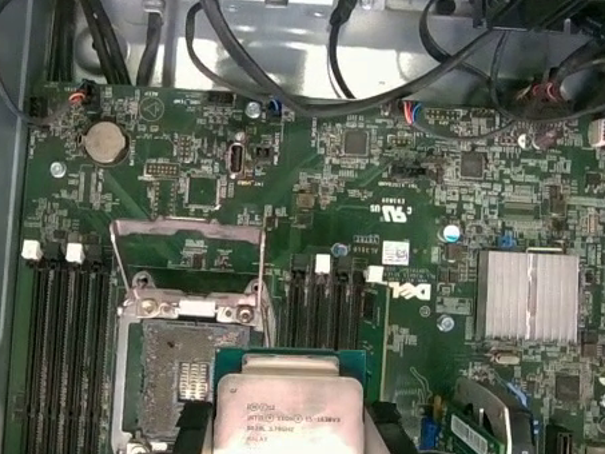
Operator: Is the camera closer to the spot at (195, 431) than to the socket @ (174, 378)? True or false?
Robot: True
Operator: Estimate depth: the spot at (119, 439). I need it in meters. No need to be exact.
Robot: 0.25m
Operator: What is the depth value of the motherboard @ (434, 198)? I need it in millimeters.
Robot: 267mm
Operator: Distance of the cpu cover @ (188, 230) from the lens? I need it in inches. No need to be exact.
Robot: 10in
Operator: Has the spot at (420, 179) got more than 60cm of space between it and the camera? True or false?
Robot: False
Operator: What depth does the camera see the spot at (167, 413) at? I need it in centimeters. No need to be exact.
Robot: 25cm
